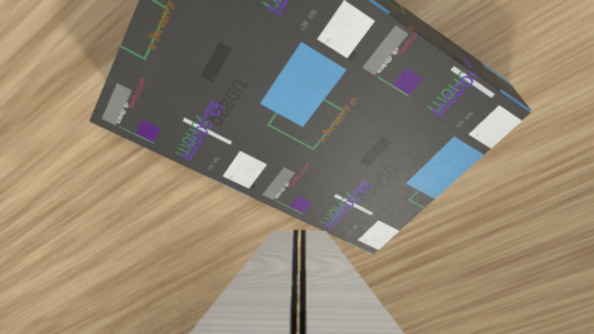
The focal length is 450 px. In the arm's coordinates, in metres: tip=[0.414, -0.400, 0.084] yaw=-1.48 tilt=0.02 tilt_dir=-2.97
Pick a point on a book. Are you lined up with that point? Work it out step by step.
Book: pixel (308, 105)
Going straight down, the gripper lands at: (301, 79)
Offset right in the image ≈ 0.004 m
Offset up in the image ≈ -0.014 m
Image right, in the arm's axes = (cos(yaw), sin(yaw)) = (cos(-1.48), sin(-1.48)) = (0.091, -0.996)
Image up, in the arm's axes = (-sin(yaw), cos(yaw)) = (0.996, 0.091)
Move = offset right · image right + offset up · image up = 0.004 · (0.091, -0.996) + (-0.014) · (0.996, 0.091) = (-0.014, -0.005) m
Goal = tip + move = (0.414, -0.400) + (-0.014, -0.005) = (0.400, -0.405) m
Distance to move = √((-0.014)² + (-0.005)²) = 0.015 m
Lined up (within 0.02 m)? 0.015 < 0.02, so yes
